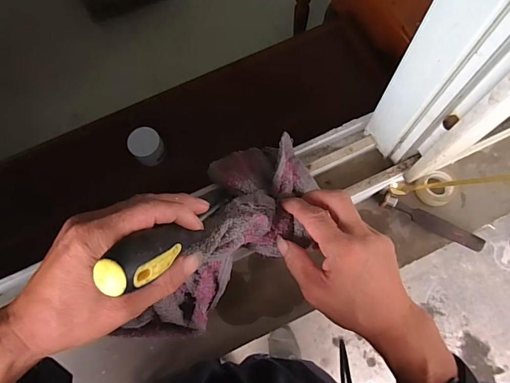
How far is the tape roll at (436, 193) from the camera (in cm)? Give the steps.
Endpoints: (415, 191), (455, 191)
True span ~ 4.7 cm
Span in pixels = 455 - 415 = 40 px
Focal length ~ 380 px
Depth = focal length * true span / span in pixels = 380 * 4.7 / 40 = 44.6 cm
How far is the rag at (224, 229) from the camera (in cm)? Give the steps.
Endpoints: (112, 335), (313, 178)
True span ~ 24.5 cm
Span in pixels = sqrt((313 - 112)**2 + (335 - 178)**2) = 255 px
Depth = focal length * true span / span in pixels = 380 * 24.5 / 255 = 36.5 cm
